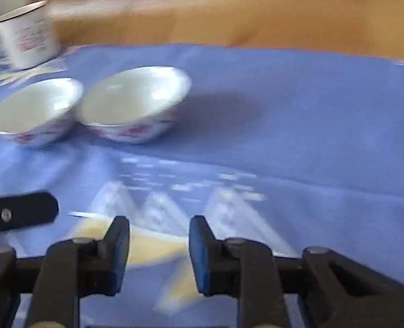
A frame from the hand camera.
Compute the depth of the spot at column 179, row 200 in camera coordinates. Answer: 24.9 centimeters or so.
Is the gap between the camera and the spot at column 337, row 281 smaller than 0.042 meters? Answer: No.
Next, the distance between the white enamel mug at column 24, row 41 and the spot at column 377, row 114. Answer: Estimated: 46.4 centimeters.
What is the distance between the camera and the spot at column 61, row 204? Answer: Estimated at 25.9 centimeters.
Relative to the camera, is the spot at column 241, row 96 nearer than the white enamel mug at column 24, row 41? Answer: Yes.
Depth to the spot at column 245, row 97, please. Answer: About 34.0 centimeters.
